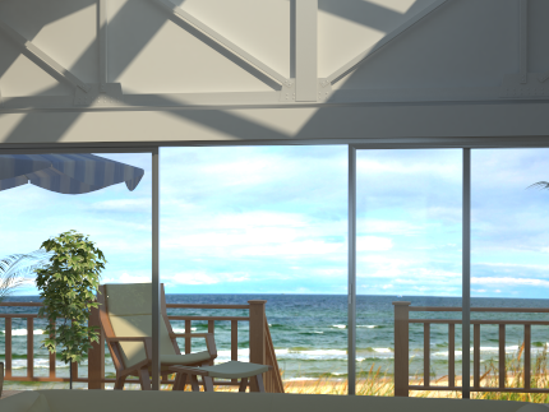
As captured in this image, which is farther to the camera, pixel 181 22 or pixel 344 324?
pixel 344 324

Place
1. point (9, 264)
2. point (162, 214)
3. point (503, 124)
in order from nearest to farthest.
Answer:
point (503, 124)
point (9, 264)
point (162, 214)

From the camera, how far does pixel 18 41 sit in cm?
773

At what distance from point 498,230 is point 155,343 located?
2.37m

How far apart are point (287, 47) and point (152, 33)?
92 cm

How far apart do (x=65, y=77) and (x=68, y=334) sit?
6.00 ft

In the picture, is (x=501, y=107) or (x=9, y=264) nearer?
(x=501, y=107)

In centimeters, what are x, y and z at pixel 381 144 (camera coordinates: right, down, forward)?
(69, -39, 738)

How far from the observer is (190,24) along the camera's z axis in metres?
7.59

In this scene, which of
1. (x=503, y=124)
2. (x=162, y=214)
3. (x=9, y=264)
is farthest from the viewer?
(x=162, y=214)

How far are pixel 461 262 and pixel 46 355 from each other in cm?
286

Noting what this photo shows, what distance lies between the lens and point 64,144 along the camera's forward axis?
7615 millimetres

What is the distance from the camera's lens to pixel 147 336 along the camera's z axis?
7.60 meters

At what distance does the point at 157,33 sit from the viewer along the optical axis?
762cm

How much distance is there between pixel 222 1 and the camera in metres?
7.57

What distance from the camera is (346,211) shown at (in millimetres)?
14019

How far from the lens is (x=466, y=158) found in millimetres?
7330

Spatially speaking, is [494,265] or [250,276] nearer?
[494,265]

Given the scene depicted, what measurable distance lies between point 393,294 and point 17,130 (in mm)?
2748

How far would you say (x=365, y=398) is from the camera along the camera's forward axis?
506 centimetres

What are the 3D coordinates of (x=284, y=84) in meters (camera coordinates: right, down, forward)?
(0.06, -0.79, 7.45)

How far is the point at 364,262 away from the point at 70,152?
212cm

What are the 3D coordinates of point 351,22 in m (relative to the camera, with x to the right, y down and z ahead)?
(0.50, -1.20, 7.47)
